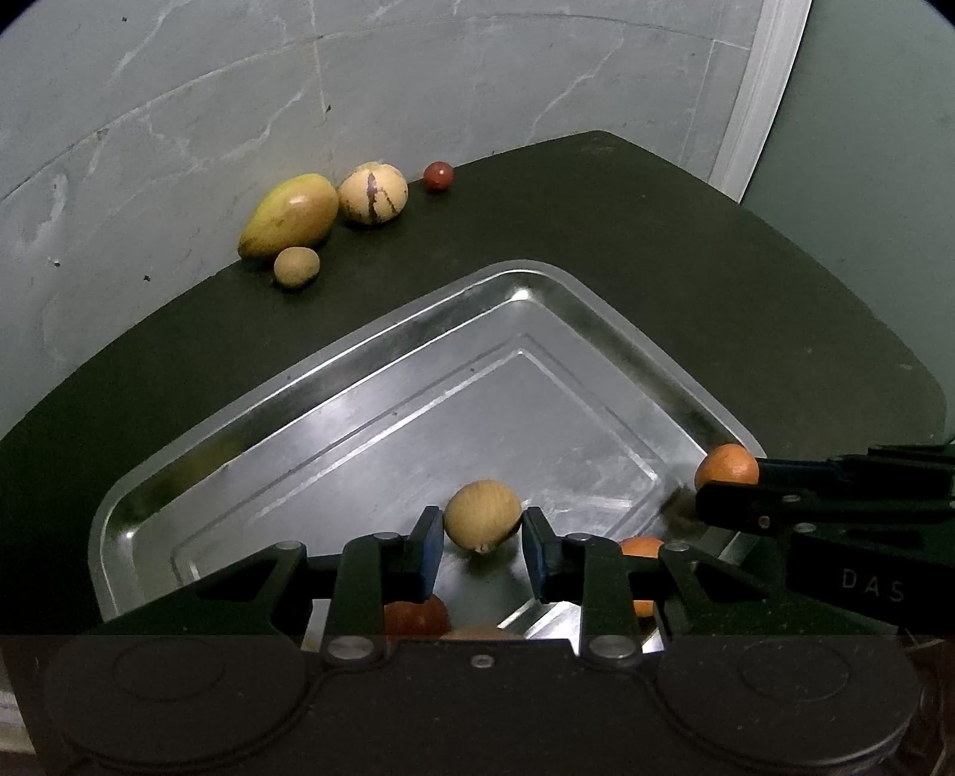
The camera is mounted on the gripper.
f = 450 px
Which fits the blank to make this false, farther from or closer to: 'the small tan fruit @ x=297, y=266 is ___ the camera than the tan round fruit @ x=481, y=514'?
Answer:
closer to
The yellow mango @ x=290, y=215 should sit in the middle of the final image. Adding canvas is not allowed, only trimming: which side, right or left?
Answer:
right
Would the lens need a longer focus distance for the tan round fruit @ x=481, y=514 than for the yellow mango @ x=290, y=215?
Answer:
no
